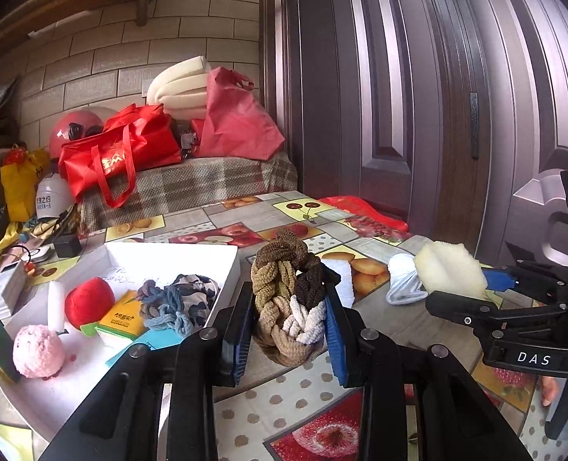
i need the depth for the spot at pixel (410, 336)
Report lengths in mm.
About 200 millimetres

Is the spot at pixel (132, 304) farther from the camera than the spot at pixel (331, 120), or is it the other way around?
The spot at pixel (331, 120)

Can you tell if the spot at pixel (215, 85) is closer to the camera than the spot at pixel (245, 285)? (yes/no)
No

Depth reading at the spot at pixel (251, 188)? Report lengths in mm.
About 756 millimetres

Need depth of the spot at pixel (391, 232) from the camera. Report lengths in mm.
About 428 millimetres

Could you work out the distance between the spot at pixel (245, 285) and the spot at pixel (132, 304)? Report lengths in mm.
About 175 millimetres

